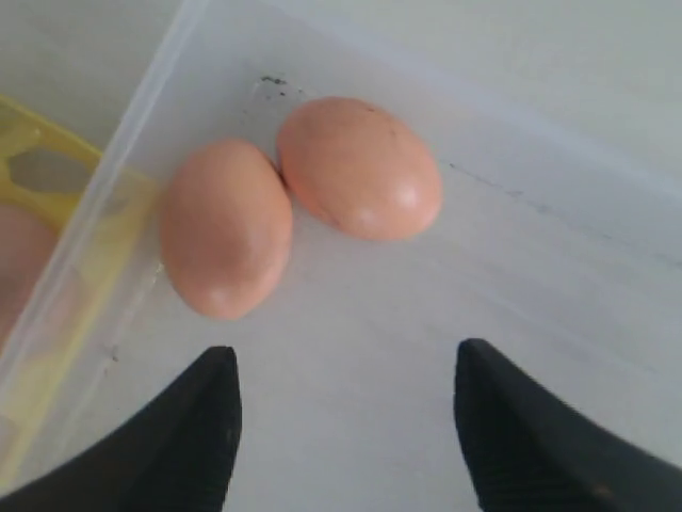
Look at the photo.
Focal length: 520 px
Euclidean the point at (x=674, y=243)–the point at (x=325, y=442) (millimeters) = 150
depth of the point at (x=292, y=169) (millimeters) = 174
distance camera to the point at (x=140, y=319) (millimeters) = 205
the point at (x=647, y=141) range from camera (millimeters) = 203
